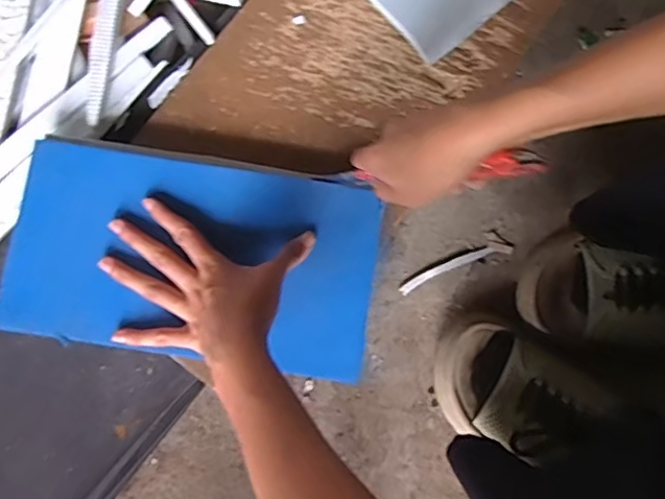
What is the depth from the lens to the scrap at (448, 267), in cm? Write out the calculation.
Opposite edges: (398, 289), (511, 243)
Physical span across the view: about 11.4 cm
Span in the image = sqrt((511 - 398)^2 + (289 - 243)^2) = 122 px
Focal length: about 590 px
Depth = focal length * physical span / span in the image = 590 * 11.4 / 122 = 55.1 cm
